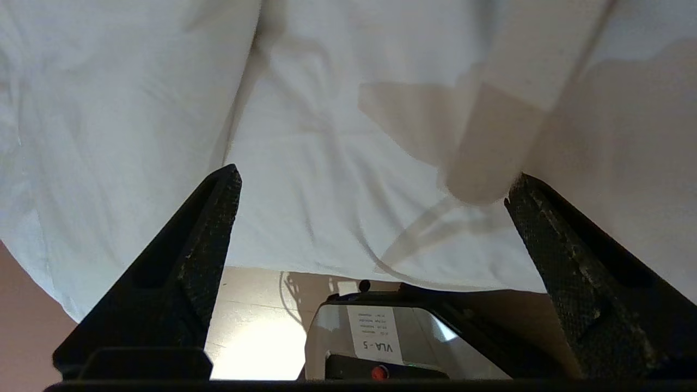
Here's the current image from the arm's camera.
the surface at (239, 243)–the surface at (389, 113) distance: 17 cm.
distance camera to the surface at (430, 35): 15 cm.
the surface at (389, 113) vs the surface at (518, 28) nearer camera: The surface at (518, 28).
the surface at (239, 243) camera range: 28 cm.
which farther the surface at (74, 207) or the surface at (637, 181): The surface at (74, 207).
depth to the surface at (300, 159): 21 cm.
